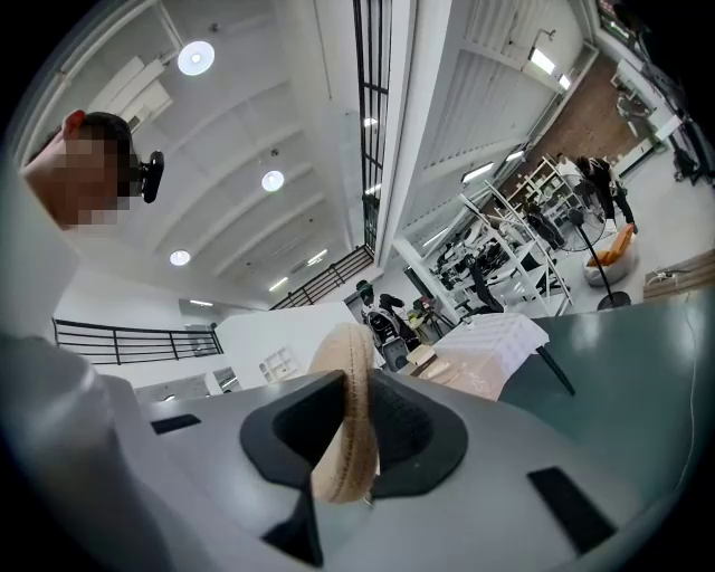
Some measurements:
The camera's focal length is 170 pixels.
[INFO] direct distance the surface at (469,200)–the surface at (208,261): 7.67 m
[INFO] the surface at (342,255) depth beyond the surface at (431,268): 6.00 m
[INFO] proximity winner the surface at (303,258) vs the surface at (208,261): the surface at (208,261)
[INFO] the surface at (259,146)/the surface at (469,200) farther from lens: the surface at (259,146)
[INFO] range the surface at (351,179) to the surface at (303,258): 4.67 m
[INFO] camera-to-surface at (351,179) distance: 5.64 m
